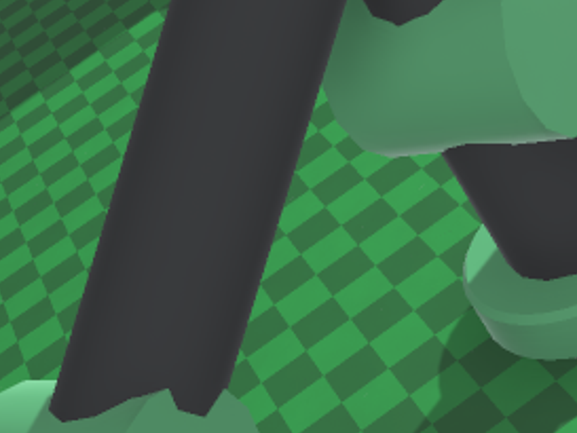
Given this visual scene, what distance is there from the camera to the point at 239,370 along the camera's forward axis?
3.448 ft

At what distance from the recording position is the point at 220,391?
2.708 ft

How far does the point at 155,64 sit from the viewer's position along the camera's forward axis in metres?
0.801

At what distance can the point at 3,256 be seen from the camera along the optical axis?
4.423 feet

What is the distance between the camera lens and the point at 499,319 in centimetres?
89.8

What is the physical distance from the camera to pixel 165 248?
789mm
